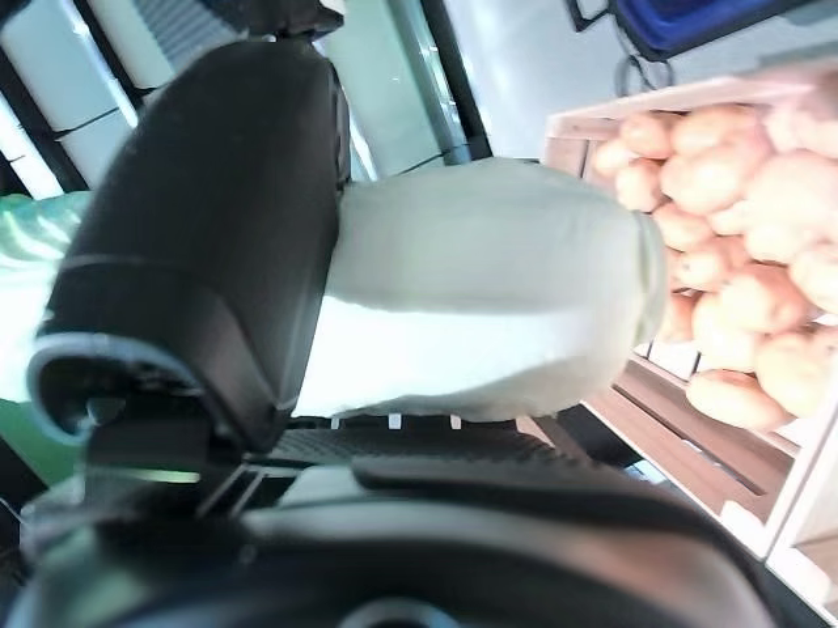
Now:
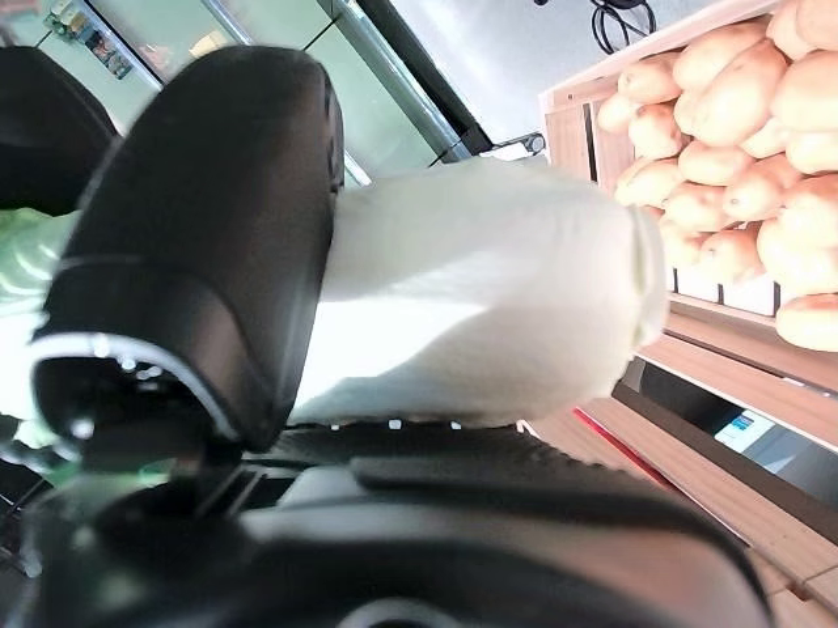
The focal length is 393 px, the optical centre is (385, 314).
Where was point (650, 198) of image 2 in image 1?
hidden
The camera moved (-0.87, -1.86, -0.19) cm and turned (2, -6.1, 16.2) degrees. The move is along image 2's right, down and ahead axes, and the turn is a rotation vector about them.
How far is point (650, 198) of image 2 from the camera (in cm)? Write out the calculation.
Same point in image 1: hidden, so can't triangulate
Estimated depth ≈ 53.9 cm
